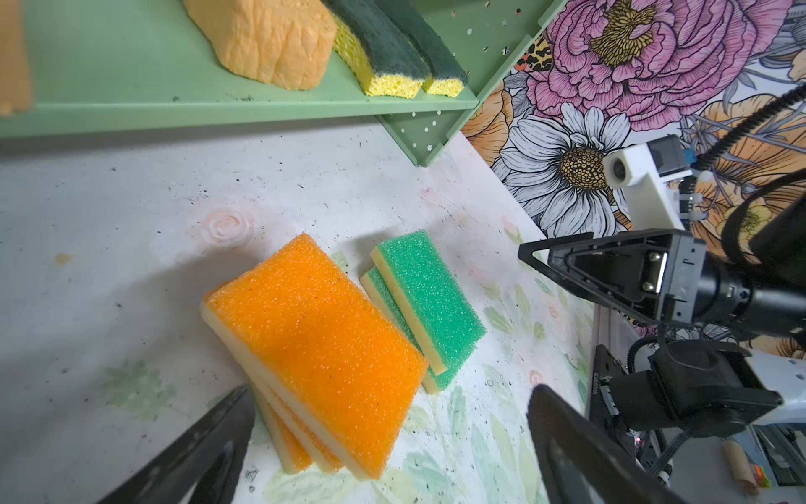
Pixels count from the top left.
Question: After giving the photo a quarter turn to the right, is the gripper below or above the green-topped sponge at pixel (446, 81)?
Answer: above

Question: In a left-right flipped copy of this image, is the gripper to the left or right of the green-topped sponge at pixel (446, 81)?
Answer: right

Question: Is it correct to say that the green sponge at pixel (443, 321) sits farther from the camera than the orange-topped sponge at pixel (342, 368)?
Answer: yes

Question: Would the camera flash's light be stronger by the time it reached the green-topped sponge at pixel (446, 81) than at the orange-topped sponge at pixel (342, 368)?
Answer: no

